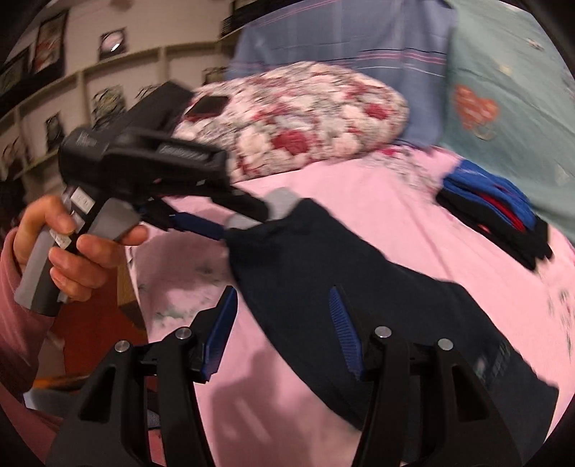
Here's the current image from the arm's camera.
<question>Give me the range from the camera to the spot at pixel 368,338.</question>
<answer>0.073m</answer>
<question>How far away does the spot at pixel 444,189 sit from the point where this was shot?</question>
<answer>0.355m</answer>
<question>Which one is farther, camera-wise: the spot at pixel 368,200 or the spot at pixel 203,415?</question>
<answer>the spot at pixel 368,200</answer>
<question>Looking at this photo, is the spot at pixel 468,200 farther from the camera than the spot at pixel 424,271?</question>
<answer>yep</answer>
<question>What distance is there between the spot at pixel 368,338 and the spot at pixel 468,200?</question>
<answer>0.417m</answer>
